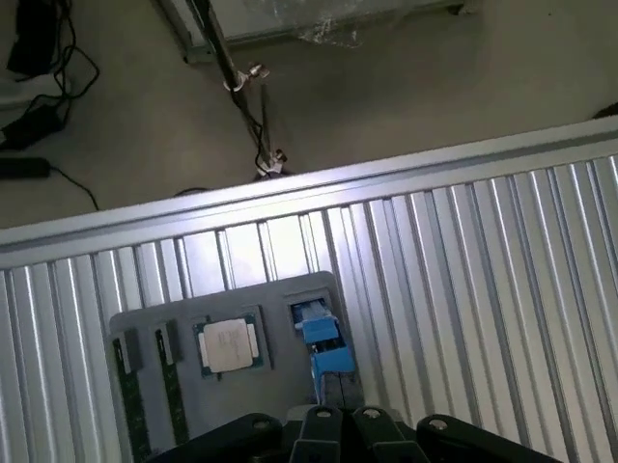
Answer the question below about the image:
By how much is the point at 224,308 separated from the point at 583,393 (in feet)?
1.105

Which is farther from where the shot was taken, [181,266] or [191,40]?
[191,40]

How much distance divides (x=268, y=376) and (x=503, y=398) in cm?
21.4

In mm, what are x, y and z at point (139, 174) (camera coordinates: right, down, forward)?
(-530, -194, 1186)

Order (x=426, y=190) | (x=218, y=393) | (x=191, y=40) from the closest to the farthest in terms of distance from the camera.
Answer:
1. (x=218, y=393)
2. (x=426, y=190)
3. (x=191, y=40)

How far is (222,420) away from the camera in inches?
13.11

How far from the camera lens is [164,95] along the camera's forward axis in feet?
3.970

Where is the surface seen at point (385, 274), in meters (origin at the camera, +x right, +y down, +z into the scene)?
(0.071, 0.036, 0.350)

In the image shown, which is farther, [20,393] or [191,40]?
[191,40]

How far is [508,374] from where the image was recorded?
0.345 m

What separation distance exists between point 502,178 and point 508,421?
0.223 m

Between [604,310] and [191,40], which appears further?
[191,40]

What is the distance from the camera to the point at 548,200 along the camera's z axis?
359mm

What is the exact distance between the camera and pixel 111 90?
1.207 meters

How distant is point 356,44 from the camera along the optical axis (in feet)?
3.750

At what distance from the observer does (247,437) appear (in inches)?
3.75

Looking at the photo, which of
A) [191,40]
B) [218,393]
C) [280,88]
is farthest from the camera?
[280,88]

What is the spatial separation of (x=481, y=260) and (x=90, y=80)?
131.8 cm

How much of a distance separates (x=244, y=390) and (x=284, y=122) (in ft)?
3.285

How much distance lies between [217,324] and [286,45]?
3.747 feet

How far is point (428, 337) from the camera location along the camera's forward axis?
0.346m

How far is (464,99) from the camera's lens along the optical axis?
122.4 cm

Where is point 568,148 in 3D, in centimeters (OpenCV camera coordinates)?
(25.2, -8.5, 36.5)
